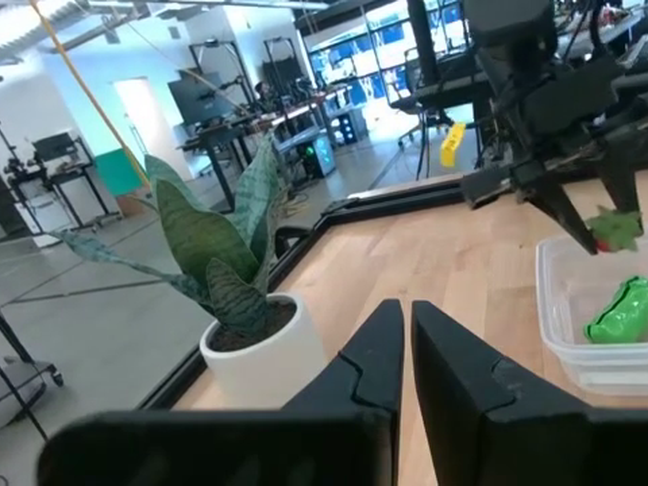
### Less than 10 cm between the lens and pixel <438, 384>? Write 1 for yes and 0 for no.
1

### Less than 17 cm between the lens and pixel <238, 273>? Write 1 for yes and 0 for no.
0

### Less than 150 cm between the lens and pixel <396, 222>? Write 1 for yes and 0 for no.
1

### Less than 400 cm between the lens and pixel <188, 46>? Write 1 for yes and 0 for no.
0

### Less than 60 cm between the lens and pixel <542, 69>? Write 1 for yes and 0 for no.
1

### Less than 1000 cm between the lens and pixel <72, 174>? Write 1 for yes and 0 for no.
1

